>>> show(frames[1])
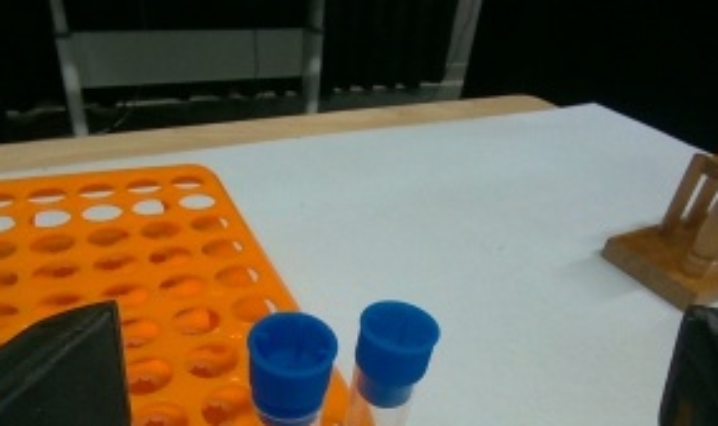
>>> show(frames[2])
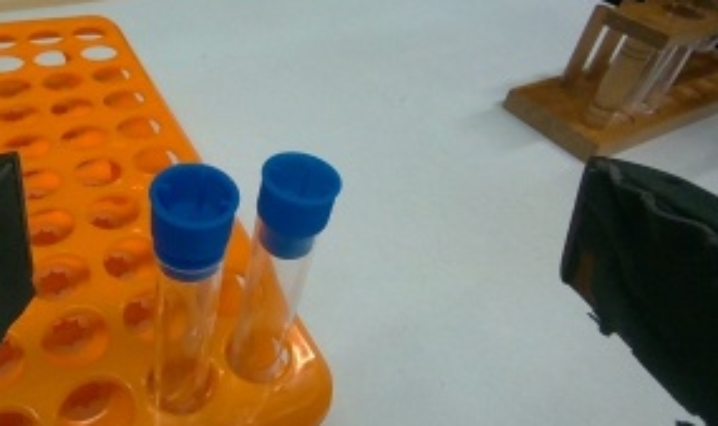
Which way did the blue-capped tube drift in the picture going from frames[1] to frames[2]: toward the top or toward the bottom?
toward the top

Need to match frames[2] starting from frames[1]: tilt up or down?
down

